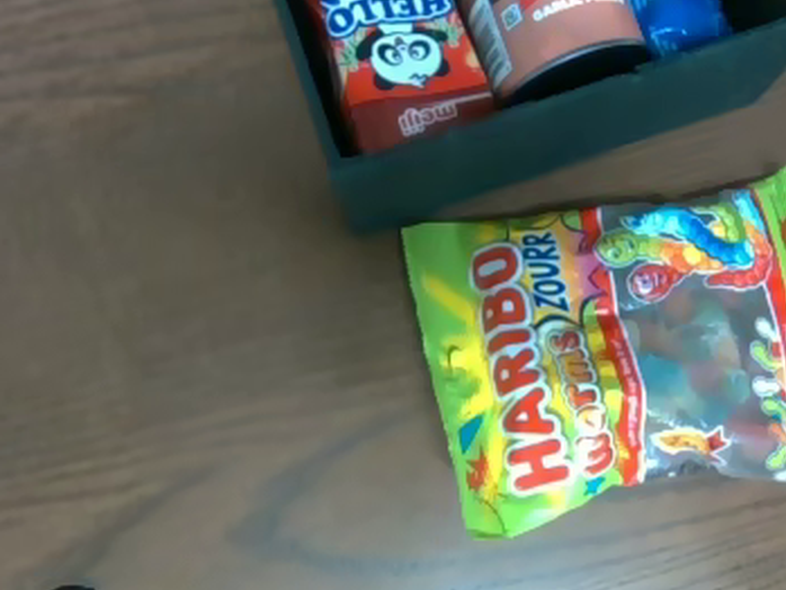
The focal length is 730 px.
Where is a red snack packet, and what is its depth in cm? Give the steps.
Position in the image: (413, 84)
Opposite edges: (332, 60), (460, 18)
Size in pixels = sqrt((460 - 332)^2 + (60 - 18)^2) = 135 px
Actual size ≈ 5.6 cm
Depth = focal length * actual size / size in pixels = 730 * 5.6 / 135 = 30.3 cm
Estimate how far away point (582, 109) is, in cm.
28.1
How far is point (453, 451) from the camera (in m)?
0.298
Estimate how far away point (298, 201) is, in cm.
34.5
